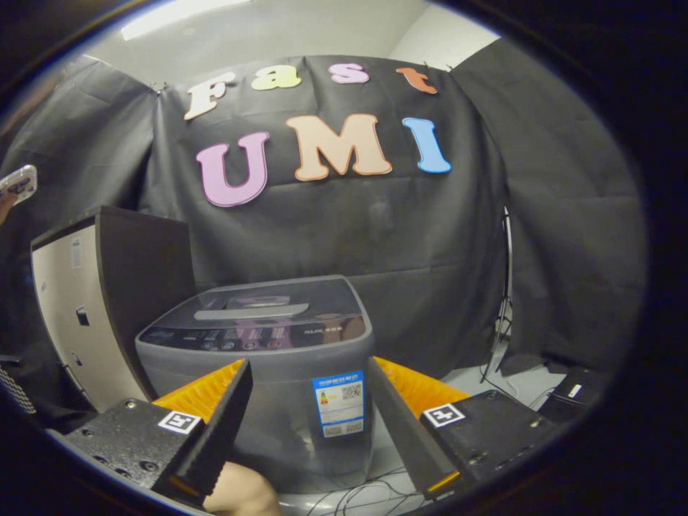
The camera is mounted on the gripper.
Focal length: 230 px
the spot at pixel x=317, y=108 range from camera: 0.738 m
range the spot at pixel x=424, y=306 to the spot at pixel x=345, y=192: 0.544 m
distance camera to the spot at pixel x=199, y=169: 0.727 m
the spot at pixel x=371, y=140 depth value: 0.749 m
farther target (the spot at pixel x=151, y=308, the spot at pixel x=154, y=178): the spot at pixel x=154, y=178
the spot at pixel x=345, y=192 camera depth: 0.761 m
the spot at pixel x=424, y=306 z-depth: 0.823 m
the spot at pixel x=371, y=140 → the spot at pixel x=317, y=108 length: 0.268 m
